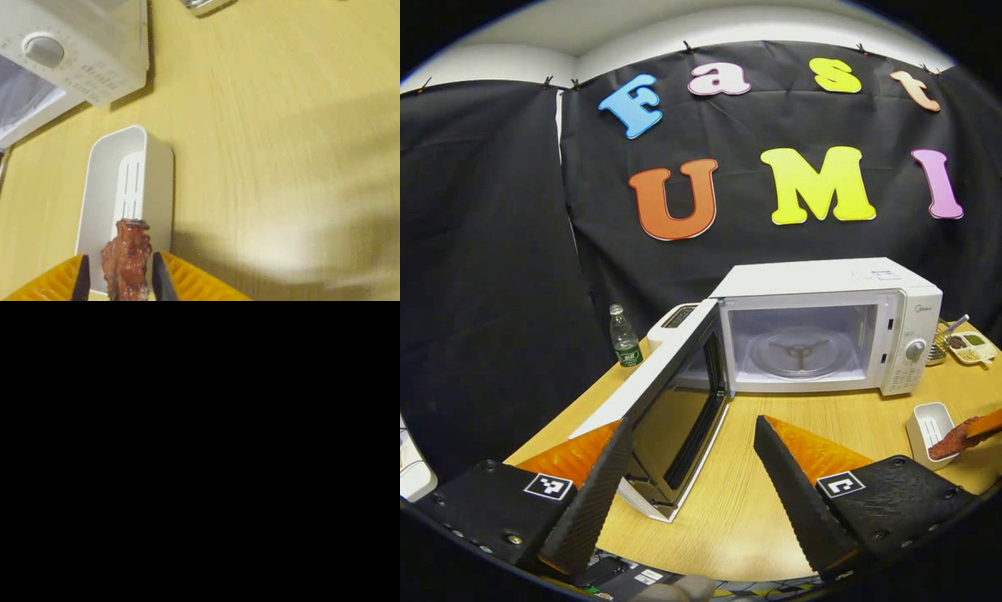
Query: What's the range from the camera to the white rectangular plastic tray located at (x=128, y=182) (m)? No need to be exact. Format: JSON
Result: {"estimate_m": 0.25}
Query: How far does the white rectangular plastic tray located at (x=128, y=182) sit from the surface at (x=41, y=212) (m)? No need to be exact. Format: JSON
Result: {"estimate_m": 0.19}
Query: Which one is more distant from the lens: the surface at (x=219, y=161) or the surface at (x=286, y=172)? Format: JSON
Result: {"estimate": "surface at (x=219, y=161)"}
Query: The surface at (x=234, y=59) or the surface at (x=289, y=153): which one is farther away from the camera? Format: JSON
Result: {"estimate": "surface at (x=234, y=59)"}
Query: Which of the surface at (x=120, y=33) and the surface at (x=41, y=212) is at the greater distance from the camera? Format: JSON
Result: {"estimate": "surface at (x=41, y=212)"}
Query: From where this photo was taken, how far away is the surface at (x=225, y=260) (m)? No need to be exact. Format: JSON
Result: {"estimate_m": 0.20}
